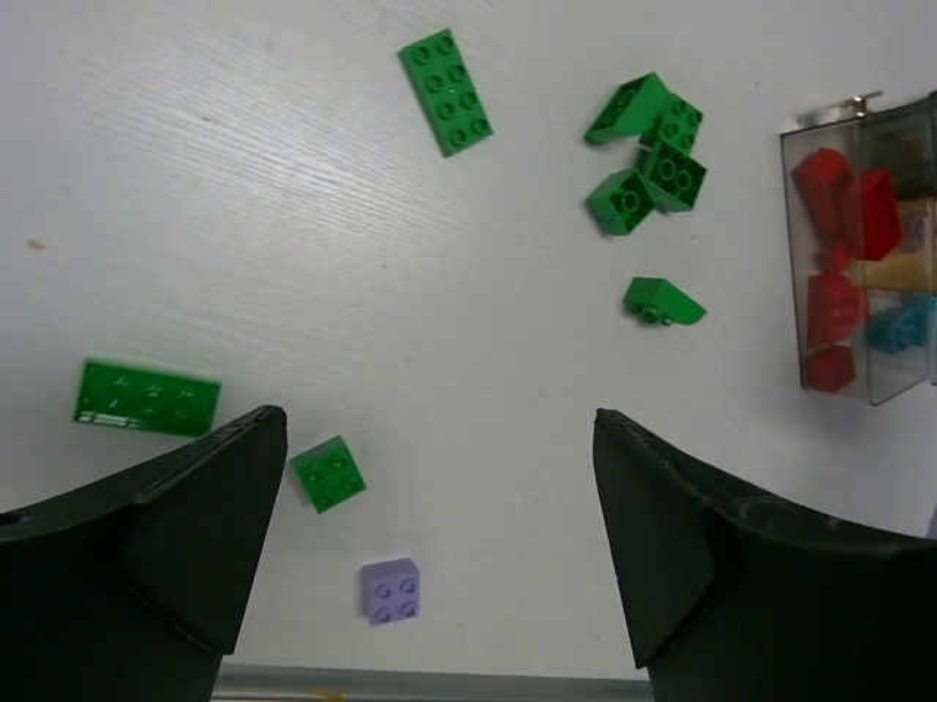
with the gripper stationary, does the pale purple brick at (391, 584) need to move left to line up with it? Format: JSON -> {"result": false}
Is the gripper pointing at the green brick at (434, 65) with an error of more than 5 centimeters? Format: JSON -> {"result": false}
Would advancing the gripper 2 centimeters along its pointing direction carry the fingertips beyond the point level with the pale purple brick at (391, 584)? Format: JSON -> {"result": false}
